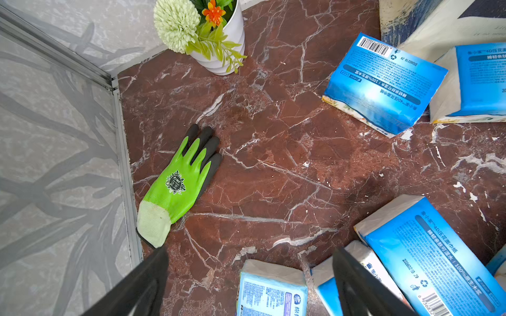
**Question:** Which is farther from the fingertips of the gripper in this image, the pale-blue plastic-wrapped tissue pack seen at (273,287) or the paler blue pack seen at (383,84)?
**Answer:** The paler blue pack.

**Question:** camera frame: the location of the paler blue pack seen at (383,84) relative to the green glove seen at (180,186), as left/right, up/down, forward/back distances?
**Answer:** Right 332 millimetres; up 151 millimetres; back 100 millimetres.

